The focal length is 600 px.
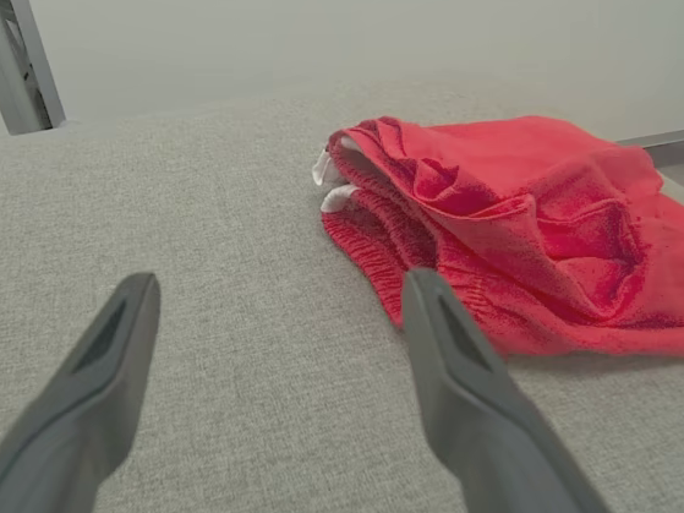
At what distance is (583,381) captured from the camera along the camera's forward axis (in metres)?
0.220

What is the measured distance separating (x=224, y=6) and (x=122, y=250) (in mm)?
479

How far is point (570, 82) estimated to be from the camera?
0.863m

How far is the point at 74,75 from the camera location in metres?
0.657

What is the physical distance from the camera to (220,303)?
24.5 cm

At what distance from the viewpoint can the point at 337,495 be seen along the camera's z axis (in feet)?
0.608

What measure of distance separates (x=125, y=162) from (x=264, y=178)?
90 mm

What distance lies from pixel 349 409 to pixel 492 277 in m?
0.065

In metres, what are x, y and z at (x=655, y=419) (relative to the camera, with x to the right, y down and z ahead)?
(0.101, 0.053, 0.209)

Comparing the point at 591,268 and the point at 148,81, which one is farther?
the point at 148,81

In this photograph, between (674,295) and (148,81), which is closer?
(674,295)

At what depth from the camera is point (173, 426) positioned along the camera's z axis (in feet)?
0.657

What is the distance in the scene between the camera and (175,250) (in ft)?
0.894

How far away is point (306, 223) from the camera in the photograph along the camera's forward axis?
0.954 feet

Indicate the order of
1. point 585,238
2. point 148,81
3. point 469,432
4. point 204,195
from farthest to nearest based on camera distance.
point 148,81 > point 204,195 > point 585,238 > point 469,432

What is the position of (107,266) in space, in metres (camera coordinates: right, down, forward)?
(-0.106, 0.004, 0.261)

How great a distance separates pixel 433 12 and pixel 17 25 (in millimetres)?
482

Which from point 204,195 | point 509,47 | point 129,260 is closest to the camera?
point 129,260

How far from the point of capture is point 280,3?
26.69 inches

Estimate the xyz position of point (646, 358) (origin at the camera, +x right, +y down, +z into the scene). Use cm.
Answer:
(10.8, 3.6, 22.9)

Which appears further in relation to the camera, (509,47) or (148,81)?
(509,47)

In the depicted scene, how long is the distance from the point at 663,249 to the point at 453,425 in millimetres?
173

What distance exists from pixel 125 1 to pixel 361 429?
59.1 cm
